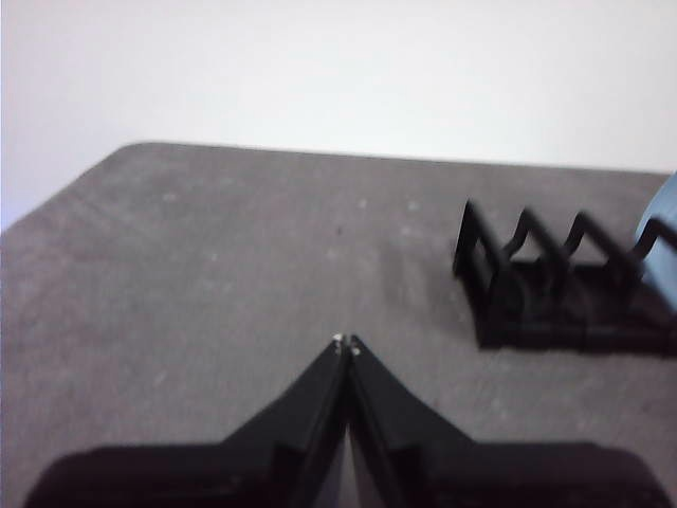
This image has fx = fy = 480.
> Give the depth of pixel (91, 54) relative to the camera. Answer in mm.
around 716 millimetres
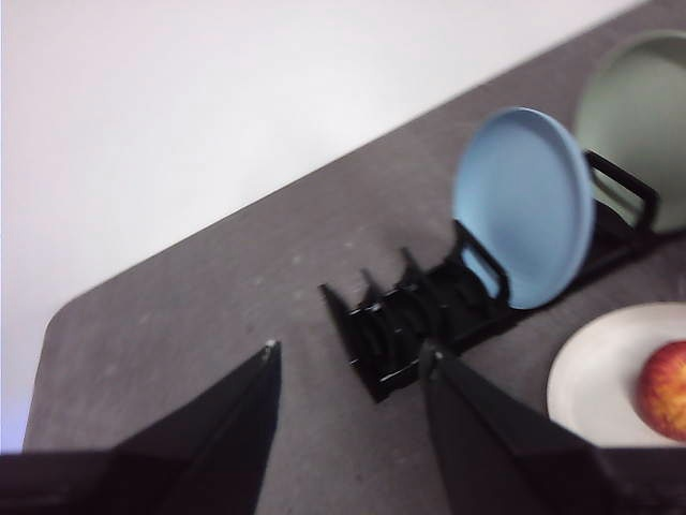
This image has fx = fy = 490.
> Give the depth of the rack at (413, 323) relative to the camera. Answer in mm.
around 547 millimetres
